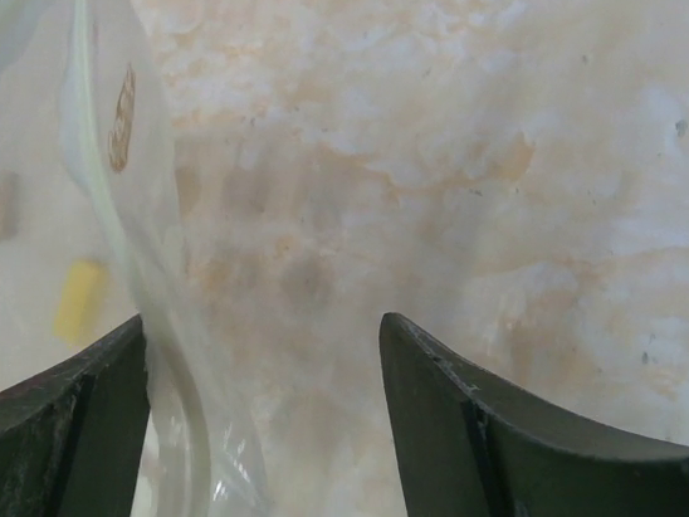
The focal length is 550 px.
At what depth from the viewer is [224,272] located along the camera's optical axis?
0.946 ft

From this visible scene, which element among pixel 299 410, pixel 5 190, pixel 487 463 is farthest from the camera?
pixel 5 190

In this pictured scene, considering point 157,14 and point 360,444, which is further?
point 157,14

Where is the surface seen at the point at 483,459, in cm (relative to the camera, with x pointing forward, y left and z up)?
(8.0, -1.9, -2.9)

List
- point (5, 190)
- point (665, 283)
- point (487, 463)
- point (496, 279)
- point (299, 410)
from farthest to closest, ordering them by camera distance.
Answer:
point (5, 190)
point (299, 410)
point (496, 279)
point (665, 283)
point (487, 463)

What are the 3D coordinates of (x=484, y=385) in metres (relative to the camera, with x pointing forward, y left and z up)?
(0.099, -0.024, -0.022)

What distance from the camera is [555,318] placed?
0.712ft

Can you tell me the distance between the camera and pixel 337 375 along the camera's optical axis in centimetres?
25.2

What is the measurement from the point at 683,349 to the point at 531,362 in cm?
4.9

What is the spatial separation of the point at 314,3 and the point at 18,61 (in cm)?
27.8

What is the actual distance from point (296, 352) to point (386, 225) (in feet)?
0.245

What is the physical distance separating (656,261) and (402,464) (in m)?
0.132

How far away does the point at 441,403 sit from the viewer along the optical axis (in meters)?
0.099

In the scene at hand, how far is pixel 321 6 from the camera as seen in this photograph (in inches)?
11.20

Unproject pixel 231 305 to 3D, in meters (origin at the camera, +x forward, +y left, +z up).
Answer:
(0.283, 0.060, -0.025)

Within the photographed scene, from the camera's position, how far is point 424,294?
0.240m

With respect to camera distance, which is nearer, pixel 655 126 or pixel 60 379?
pixel 60 379

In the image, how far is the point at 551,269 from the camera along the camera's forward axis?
0.220m

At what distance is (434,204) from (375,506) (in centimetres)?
13.2

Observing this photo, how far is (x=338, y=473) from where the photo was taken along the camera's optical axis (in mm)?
245

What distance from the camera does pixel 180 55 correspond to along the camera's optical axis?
0.326 metres

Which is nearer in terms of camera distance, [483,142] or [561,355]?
[561,355]
